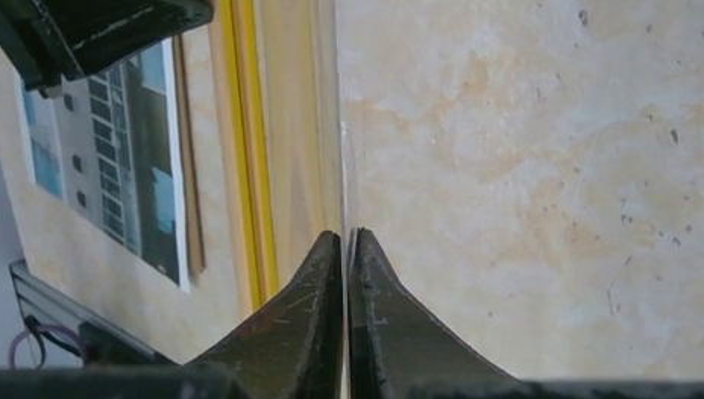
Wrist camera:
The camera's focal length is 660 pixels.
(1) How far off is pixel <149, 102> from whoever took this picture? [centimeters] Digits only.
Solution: 49.0
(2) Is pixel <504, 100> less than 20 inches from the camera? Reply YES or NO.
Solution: YES
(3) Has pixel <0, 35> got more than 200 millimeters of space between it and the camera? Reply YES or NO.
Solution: YES
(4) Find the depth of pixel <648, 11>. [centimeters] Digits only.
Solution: 23.1
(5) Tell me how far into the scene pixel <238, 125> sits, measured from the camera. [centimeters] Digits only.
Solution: 41.7
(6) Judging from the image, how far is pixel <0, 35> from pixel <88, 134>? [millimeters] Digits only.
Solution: 277
